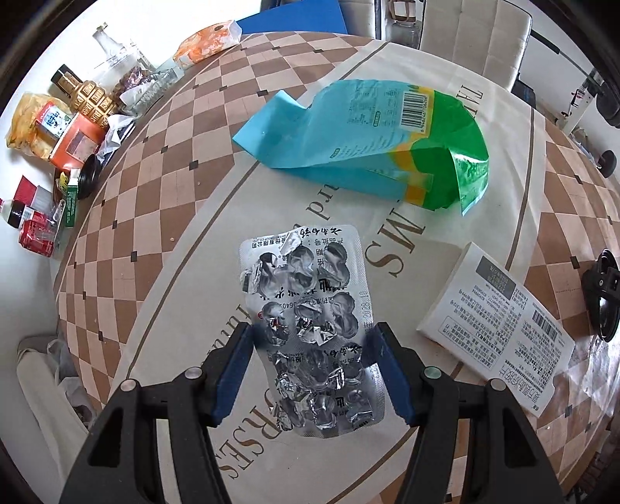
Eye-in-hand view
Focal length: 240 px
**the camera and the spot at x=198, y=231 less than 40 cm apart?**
yes

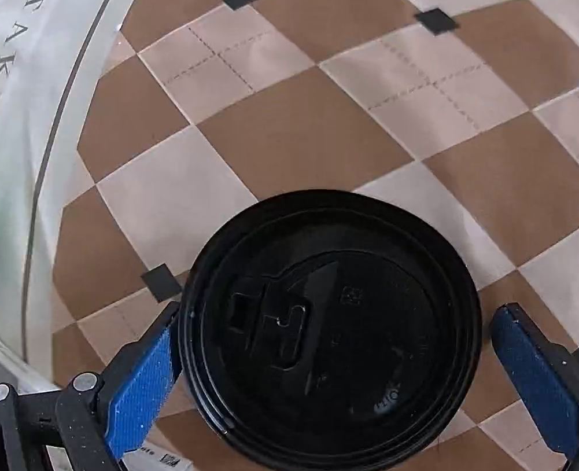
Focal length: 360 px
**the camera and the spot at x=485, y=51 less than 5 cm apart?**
no

